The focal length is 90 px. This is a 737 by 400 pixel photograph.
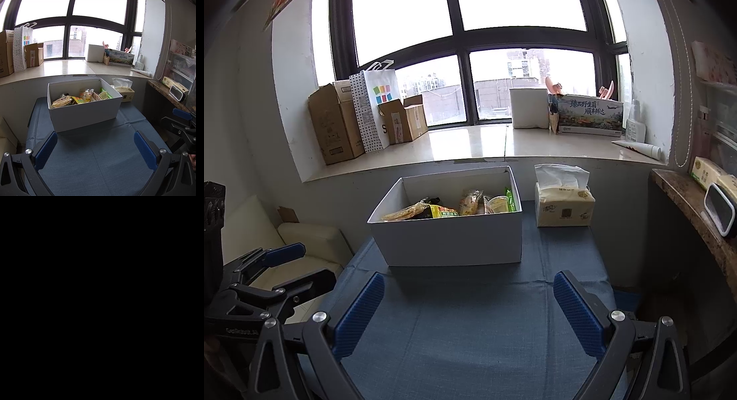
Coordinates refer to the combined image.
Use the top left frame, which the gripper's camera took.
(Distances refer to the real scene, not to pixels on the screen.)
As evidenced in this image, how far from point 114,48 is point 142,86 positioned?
655mm

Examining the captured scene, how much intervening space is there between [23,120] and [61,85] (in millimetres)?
453

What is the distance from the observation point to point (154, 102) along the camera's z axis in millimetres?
935

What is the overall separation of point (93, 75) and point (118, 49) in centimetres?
79.5

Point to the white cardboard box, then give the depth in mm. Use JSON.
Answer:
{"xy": [83, 114], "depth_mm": 328}

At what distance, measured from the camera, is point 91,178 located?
0.642ft

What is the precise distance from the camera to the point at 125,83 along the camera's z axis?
0.535 m

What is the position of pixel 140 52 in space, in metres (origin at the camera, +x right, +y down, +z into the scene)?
(0.454, -0.493, 0.828)

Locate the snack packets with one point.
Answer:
(81,97)

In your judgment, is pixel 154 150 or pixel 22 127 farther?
pixel 22 127

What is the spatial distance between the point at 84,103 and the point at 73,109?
0.041 metres

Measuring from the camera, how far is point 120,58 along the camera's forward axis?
0.862 m

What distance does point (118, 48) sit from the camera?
3.539 feet

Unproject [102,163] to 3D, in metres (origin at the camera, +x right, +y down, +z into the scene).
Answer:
(0.017, 0.210, 0.241)

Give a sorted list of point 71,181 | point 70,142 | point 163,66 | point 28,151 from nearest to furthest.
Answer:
1. point 28,151
2. point 71,181
3. point 70,142
4. point 163,66

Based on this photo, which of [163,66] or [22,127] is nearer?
[22,127]

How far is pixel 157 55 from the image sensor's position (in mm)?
635

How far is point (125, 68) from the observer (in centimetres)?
87.3

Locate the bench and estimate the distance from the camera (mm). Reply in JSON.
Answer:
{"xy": [98, 158], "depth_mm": 257}

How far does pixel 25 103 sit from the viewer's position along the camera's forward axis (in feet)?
1.552
